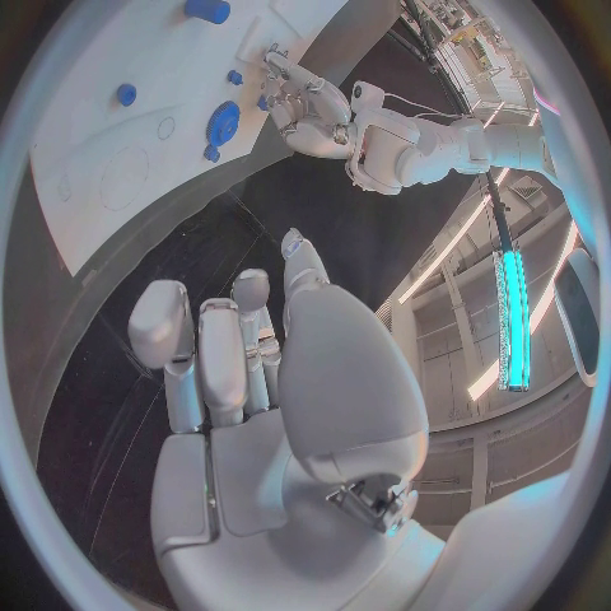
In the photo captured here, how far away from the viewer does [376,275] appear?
4.093 feet

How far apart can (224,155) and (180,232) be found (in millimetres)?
526

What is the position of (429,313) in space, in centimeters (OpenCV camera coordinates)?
(225.6, 12.4, 250.6)

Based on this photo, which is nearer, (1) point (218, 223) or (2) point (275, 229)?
(1) point (218, 223)

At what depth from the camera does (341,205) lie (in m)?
1.012

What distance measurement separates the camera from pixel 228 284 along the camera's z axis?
755 mm

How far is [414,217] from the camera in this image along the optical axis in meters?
1.014

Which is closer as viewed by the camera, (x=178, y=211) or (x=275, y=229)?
(x=178, y=211)

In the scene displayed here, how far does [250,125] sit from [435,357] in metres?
3.090

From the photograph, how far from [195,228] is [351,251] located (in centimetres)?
97.7

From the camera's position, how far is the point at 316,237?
1.107 m

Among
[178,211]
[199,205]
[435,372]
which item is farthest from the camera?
[435,372]

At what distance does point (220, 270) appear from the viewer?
2.463 feet

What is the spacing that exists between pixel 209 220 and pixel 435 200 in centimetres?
147.9

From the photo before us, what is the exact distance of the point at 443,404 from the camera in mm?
1784

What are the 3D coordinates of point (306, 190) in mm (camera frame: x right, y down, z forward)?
(34, -564, 966)

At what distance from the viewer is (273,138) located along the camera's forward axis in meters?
0.388

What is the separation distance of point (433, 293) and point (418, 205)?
230.5 centimetres

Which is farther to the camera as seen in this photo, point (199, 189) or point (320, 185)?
point (320, 185)

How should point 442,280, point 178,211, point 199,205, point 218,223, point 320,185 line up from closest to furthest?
point 178,211, point 199,205, point 218,223, point 320,185, point 442,280

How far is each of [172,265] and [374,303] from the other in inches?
55.42

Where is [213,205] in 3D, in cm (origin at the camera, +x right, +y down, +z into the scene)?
(-43.3, -39.4, 73.1)

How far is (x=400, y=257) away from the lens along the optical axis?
1166mm
